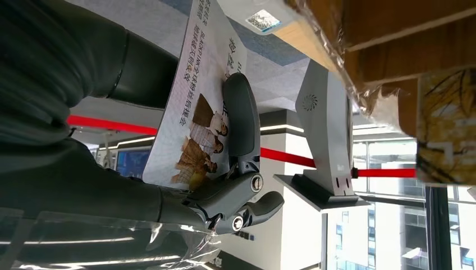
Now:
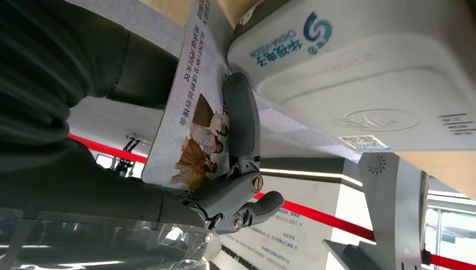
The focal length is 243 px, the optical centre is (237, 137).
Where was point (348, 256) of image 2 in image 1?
[296, 183]
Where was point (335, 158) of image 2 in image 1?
[278, 111]
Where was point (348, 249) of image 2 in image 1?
[295, 178]
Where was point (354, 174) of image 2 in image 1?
[295, 122]
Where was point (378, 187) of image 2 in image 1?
[313, 122]
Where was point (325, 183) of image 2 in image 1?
[273, 134]
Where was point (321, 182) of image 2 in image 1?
[269, 135]
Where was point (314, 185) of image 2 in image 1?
[263, 139]
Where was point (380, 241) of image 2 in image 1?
[319, 165]
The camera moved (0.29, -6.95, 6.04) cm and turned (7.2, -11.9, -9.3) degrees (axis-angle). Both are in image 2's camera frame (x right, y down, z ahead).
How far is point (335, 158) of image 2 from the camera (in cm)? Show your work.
Same point in image 1: (278, 111)
Lens distortion: small
Without the rotation = (278, 111) rotated by (-7.2, 11.9, 9.3) degrees = (334, 153)
Disparity in y = 153 - 158 = -5 px, too small to triangulate
Depth: about 310.6 cm
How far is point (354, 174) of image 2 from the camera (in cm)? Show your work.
Same point in image 1: (295, 122)
Lens distortion: small
Without the rotation = (295, 122) rotated by (-7.2, 11.9, 9.3) degrees = (351, 167)
Disparity in y = 167 - 174 = -7 px, too small to triangulate
Depth: about 304.2 cm
